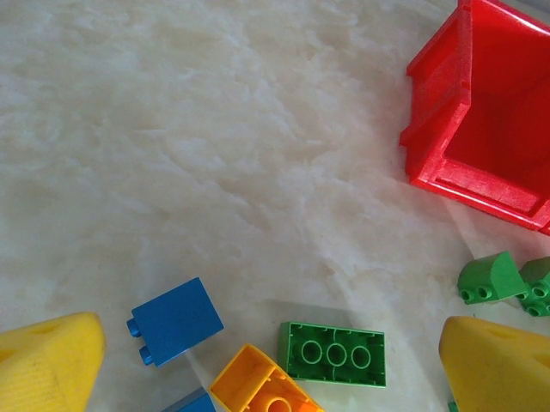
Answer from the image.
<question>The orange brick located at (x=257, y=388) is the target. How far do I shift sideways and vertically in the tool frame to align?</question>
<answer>left 7 millimetres, then down 80 millimetres</answer>
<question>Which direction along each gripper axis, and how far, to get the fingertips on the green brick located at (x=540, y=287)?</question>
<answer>right 204 millimetres, then down 93 millimetres, then forward 133 millimetres</answer>
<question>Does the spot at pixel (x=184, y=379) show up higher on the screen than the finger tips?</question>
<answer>no</answer>
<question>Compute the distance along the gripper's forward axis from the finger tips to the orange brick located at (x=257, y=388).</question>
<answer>~40 millimetres</answer>
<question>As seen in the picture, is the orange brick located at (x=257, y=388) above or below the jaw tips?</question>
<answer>below</answer>
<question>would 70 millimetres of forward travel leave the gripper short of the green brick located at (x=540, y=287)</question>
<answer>yes</answer>
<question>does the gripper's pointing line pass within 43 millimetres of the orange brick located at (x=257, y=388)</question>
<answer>no</answer>
